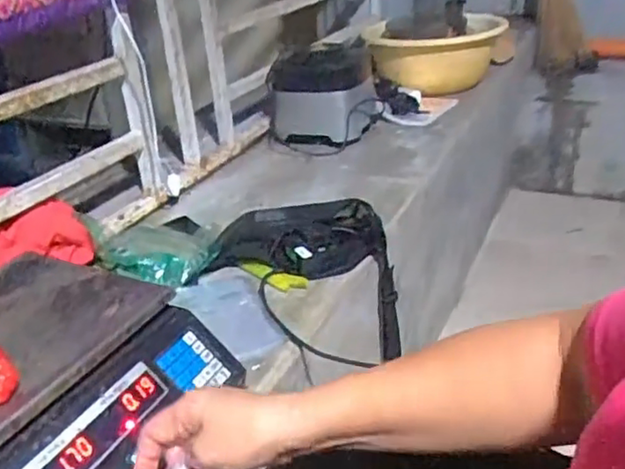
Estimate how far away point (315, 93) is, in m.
1.27
